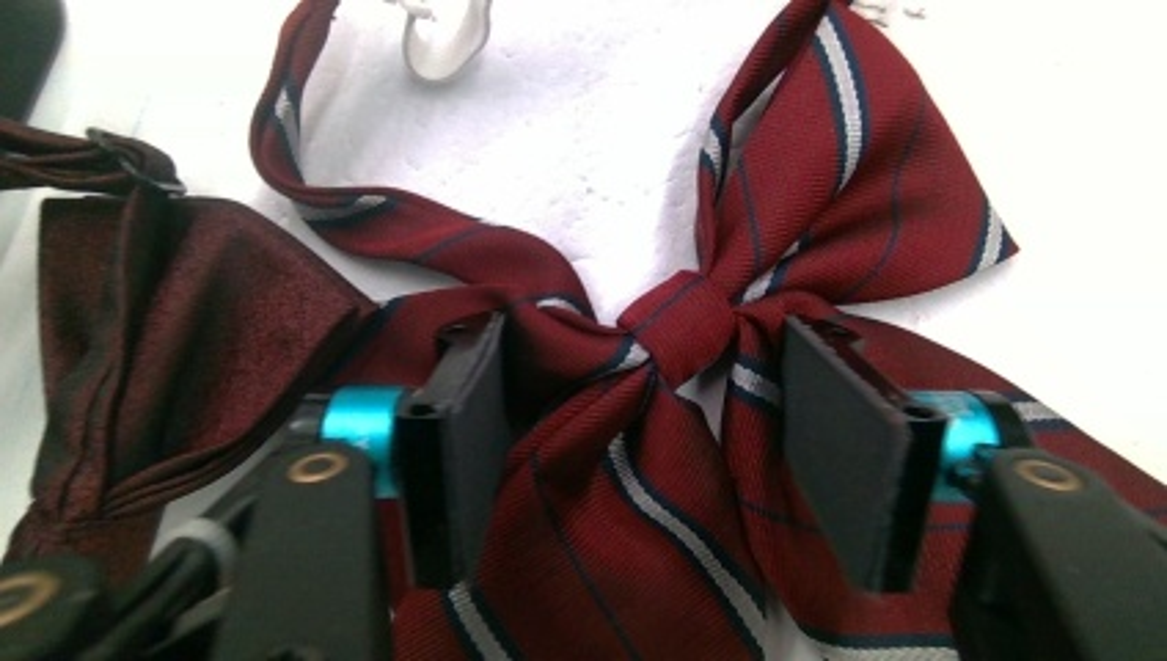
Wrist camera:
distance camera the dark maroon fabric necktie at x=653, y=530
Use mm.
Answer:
99
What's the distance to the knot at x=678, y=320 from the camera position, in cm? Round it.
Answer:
10
